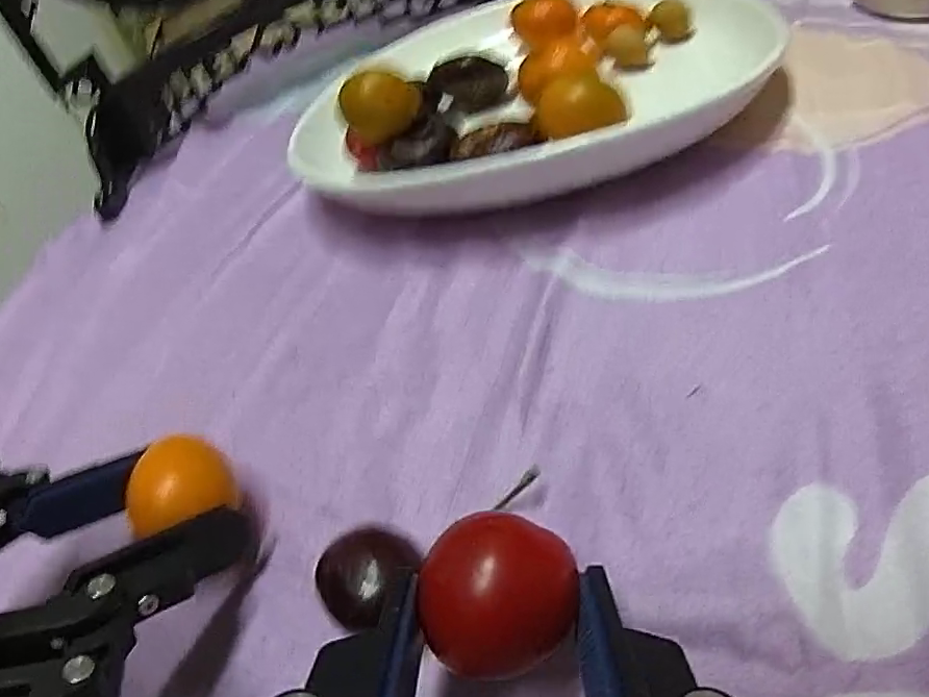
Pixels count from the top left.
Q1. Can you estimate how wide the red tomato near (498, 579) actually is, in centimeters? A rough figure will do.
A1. I'd say 3 centimeters.

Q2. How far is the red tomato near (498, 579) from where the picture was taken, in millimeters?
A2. The red tomato near (498, 579) sits about 111 millimeters away.

